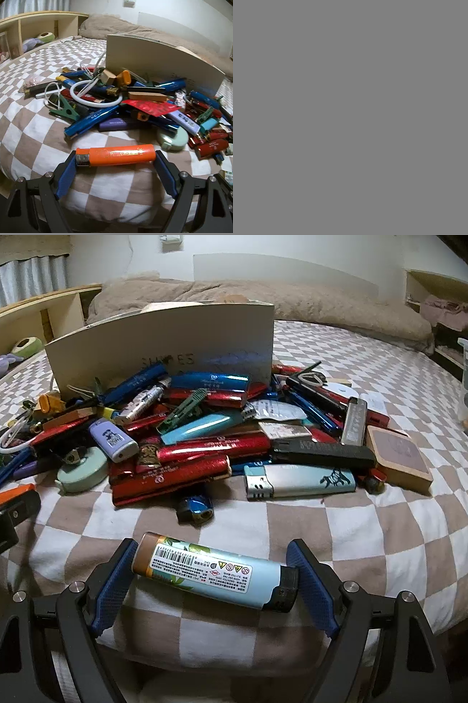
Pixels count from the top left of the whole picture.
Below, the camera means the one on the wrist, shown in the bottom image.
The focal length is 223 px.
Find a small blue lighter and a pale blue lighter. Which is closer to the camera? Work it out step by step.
Small blue lighter: at (196, 508), depth ~ 13.0 cm
Pale blue lighter: at (212, 571), depth ~ 9.6 cm
Comparison: 9.6 < 13.0
Closer to the camera: pale blue lighter
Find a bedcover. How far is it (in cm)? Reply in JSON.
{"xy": [392, 523], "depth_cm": 11.5}
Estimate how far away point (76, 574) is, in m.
0.108
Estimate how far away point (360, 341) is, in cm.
60.4
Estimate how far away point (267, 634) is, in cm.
8.9
